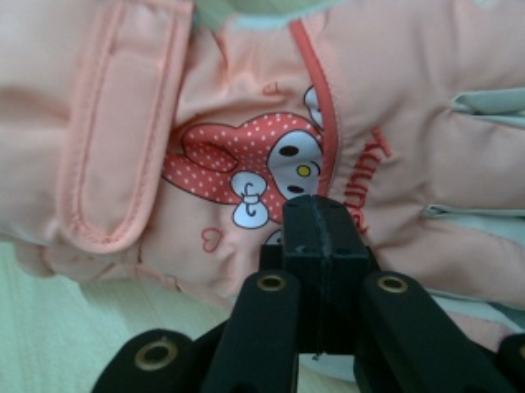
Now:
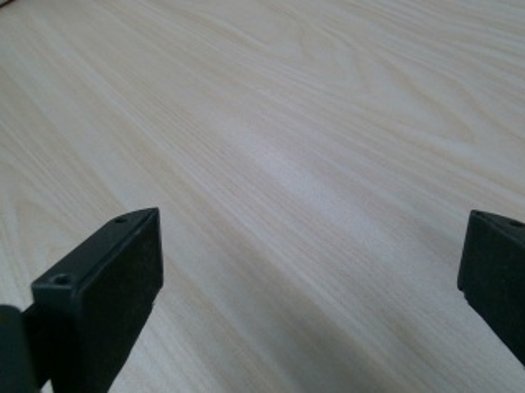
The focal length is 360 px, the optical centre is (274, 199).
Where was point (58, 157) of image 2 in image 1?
hidden
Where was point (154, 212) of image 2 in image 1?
on the gripper
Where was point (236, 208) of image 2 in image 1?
hidden
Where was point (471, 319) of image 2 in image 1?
out of view
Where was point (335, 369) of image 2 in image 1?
out of view
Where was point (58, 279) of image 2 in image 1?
on the gripper
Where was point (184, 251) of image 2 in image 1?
hidden
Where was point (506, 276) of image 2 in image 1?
on the gripper
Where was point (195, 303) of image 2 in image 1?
out of view
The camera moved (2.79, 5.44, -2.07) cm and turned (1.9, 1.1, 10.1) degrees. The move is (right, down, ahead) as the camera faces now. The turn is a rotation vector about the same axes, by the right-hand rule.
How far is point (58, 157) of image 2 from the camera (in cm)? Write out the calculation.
Match in image 1: hidden, so can't triangulate
Estimated depth ≈ 19.4 cm
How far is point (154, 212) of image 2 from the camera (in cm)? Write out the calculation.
Match in image 1: it moves with the camera, so can't triangulate
Estimated depth ≈ 9.1 cm
